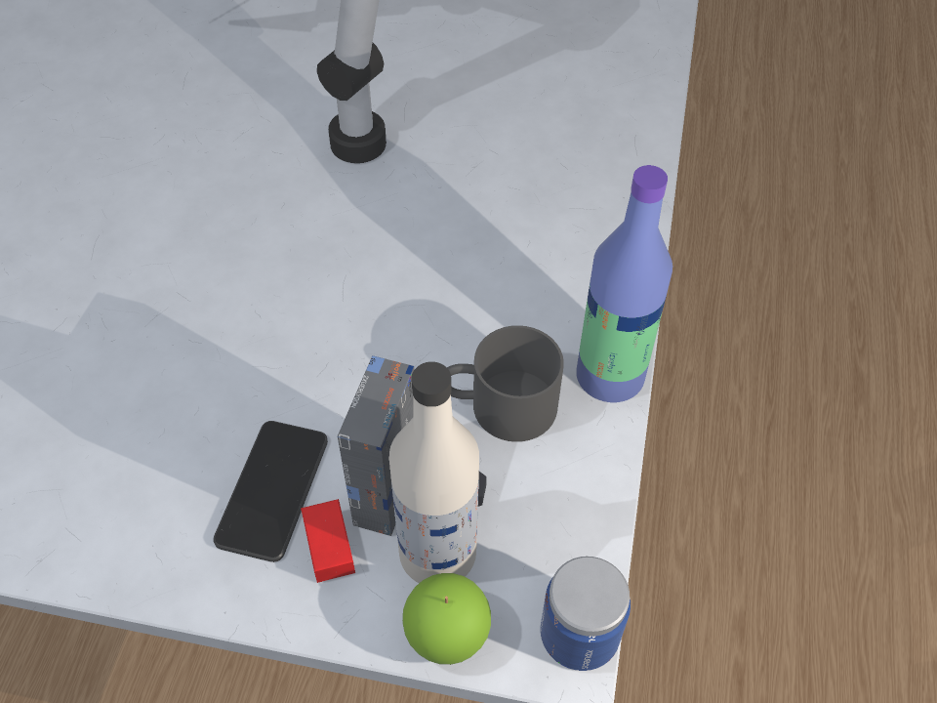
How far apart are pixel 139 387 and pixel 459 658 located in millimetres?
473

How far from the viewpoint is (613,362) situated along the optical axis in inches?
42.83

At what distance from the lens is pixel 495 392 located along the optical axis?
3.460 feet

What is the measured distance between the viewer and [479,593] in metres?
0.954

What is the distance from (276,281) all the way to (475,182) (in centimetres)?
28.6

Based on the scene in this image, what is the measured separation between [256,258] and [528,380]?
14.35 inches

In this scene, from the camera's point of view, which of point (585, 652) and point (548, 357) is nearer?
point (585, 652)

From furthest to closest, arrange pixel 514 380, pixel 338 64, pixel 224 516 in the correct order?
pixel 338 64 > pixel 514 380 > pixel 224 516

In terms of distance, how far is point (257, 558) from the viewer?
103.7 centimetres

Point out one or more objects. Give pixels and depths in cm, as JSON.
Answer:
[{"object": "mug", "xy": [517, 374], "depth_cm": 116.3}, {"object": "jar", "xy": [585, 613], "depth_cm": 90.5}]

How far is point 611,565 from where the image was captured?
3.055 ft

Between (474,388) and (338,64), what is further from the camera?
(338,64)

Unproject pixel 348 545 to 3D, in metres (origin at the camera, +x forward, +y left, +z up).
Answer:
(1.016, 0.115, -0.186)

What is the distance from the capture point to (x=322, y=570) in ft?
3.293

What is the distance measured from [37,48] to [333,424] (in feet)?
2.529

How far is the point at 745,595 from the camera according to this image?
192.7 centimetres

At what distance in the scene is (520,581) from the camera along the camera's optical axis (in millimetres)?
1025

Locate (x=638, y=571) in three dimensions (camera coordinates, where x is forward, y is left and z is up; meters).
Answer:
(1.952, -0.313, -0.405)
